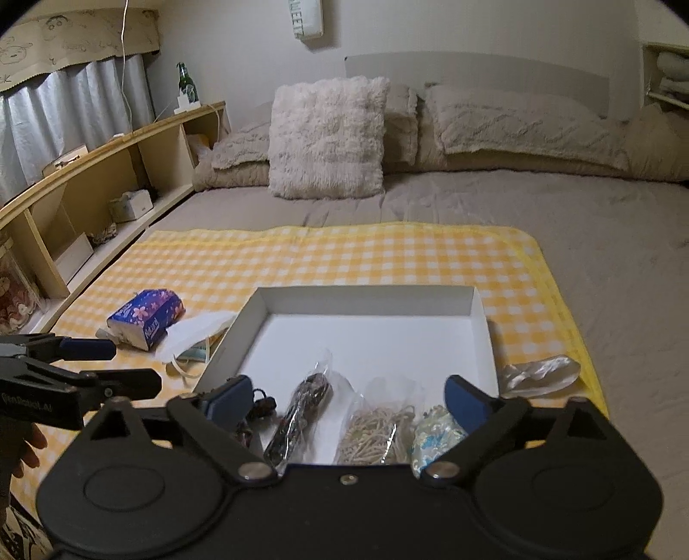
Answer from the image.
Is the spot at pixel column 162, row 66 located more distant from the camera compared to the light blue flowered pouch at pixel column 433, row 435?
Yes.
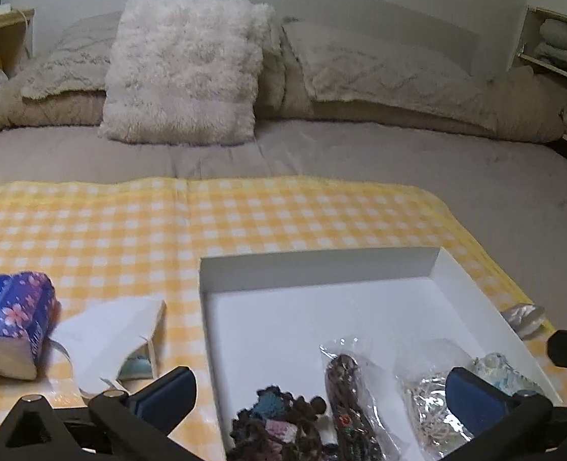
Is the yellow checked cloth at pixel column 69, row 227 located more distant from the camera compared to the bed at pixel column 372, row 166?
No.
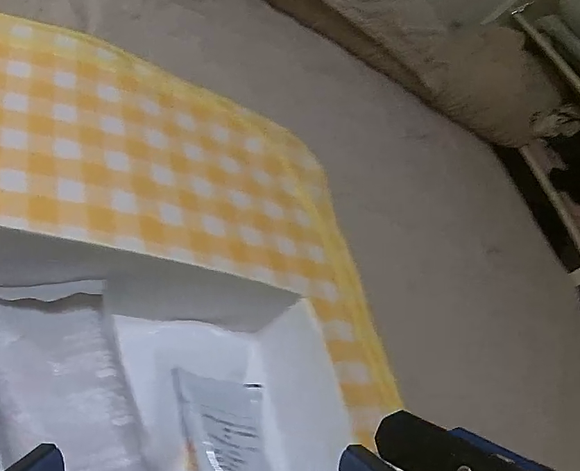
Is the small pale blue sachet at pixel column 223, row 442 located more distant from the camera compared to the white open box at pixel column 19, row 238?
Yes.
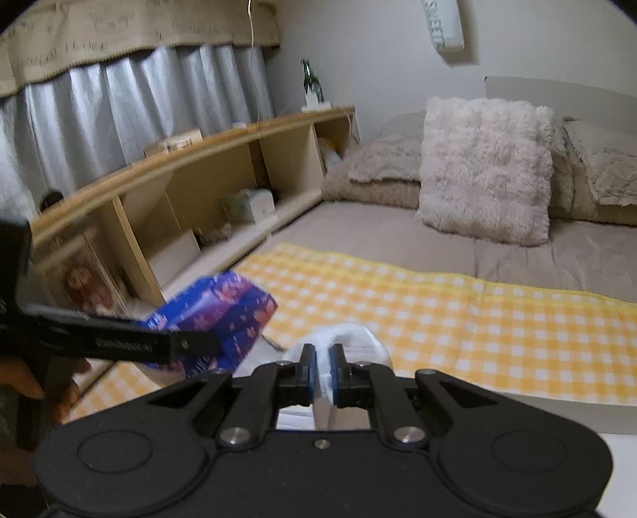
Is the spot at pixel column 173, row 319 located more distant from the camera compared to the spot at pixel column 378, row 173?
No.
